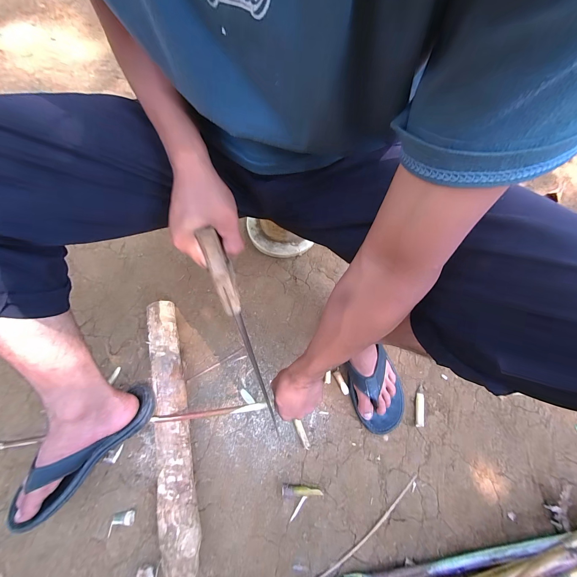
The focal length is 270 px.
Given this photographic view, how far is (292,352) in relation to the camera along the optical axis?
620mm

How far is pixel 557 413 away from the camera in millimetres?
601

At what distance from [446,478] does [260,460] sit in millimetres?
381

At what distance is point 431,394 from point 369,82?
2.042 feet

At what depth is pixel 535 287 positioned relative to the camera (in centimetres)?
22.6

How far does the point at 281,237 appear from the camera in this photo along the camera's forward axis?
0.681 metres

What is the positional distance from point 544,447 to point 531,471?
0.203ft

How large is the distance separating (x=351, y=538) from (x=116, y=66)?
4.948ft

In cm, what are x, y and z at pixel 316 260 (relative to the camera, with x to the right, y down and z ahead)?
(7.4, -7.4, 69.6)

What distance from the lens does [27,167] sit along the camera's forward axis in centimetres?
28.4

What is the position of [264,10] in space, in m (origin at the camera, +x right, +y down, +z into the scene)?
(-0.015, -0.170, 0.163)

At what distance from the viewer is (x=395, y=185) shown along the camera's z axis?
213 millimetres

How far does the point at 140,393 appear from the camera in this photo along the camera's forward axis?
1.709 feet

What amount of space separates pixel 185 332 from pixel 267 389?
0.778 ft

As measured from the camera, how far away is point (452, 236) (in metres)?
0.208

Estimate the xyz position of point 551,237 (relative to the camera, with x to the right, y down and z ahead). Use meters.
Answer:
(0.223, -0.043, 0.225)

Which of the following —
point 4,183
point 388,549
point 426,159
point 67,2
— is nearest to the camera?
point 426,159

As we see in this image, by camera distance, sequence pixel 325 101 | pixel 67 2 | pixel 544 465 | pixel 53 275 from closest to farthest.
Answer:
pixel 325 101 < pixel 53 275 < pixel 544 465 < pixel 67 2

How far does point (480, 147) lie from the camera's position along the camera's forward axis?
14.7 cm

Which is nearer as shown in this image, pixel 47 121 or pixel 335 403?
pixel 47 121

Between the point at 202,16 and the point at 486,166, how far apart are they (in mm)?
211

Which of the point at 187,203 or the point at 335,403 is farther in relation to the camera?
the point at 335,403

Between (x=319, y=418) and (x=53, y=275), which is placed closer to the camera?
(x=53, y=275)
